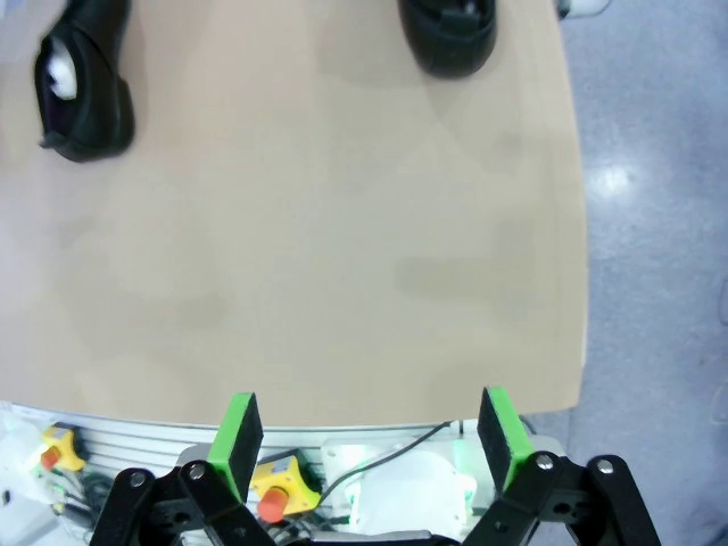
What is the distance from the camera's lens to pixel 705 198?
1054mm

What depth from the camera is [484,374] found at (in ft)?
1.188

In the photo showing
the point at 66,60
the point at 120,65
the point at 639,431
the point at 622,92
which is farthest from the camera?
the point at 639,431

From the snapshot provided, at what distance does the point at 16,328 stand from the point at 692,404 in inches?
79.35

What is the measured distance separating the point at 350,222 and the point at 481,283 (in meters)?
0.122

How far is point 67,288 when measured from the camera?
0.402 metres

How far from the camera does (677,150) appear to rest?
1.038 m

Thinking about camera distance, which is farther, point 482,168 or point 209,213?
point 209,213

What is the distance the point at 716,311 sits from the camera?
3.713 ft

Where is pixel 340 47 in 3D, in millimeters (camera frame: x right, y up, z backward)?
(-19, 197, -310)

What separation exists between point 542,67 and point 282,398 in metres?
0.387

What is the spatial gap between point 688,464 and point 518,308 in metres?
1.798

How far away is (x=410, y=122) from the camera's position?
12.54 inches

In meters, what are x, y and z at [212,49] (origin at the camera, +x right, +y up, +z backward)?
(-0.138, 0.213, -0.322)

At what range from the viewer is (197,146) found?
0.345m

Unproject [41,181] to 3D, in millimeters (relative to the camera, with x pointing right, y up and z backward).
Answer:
(-381, 119, -375)

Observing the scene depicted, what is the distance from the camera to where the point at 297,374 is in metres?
0.385

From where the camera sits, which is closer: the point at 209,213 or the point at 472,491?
the point at 209,213

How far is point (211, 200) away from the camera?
1.166 feet

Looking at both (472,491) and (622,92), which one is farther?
(622,92)

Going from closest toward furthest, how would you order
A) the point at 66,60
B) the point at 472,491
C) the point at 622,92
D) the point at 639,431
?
the point at 66,60 < the point at 472,491 < the point at 622,92 < the point at 639,431

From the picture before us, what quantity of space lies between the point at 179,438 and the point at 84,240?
370 millimetres

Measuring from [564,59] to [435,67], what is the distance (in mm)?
121
